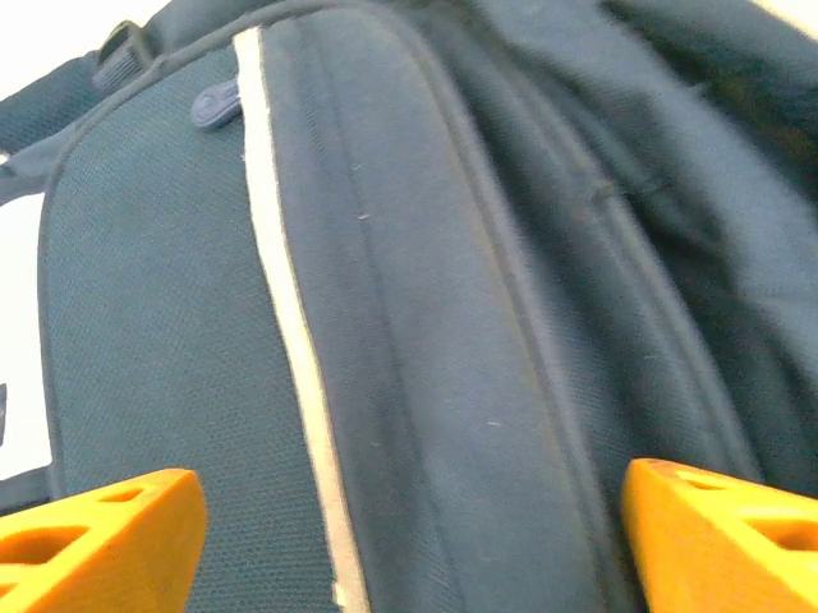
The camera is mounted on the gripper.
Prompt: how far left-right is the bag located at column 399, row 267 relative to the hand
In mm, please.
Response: left by 2

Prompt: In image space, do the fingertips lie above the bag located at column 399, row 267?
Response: no

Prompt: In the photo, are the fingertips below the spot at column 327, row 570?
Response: no

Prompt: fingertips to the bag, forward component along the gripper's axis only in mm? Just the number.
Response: 38

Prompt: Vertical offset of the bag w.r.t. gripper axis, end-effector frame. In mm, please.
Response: up by 29

